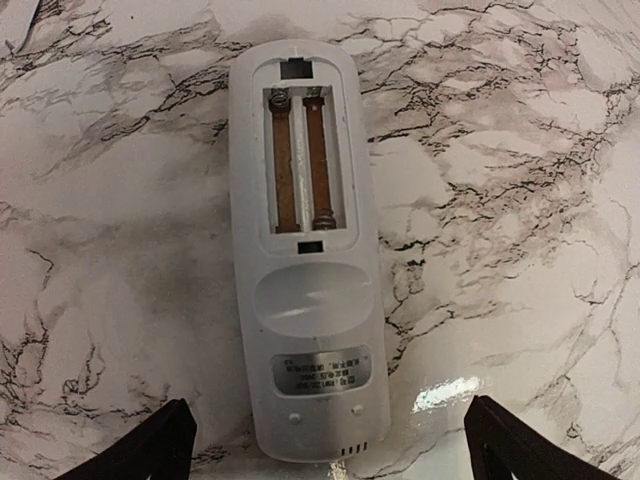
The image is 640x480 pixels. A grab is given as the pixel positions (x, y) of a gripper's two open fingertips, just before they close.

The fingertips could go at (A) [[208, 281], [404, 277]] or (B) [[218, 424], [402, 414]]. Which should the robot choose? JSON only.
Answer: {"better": "A", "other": "off_balance"}

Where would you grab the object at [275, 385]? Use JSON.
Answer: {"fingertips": [[202, 254], [401, 237]]}

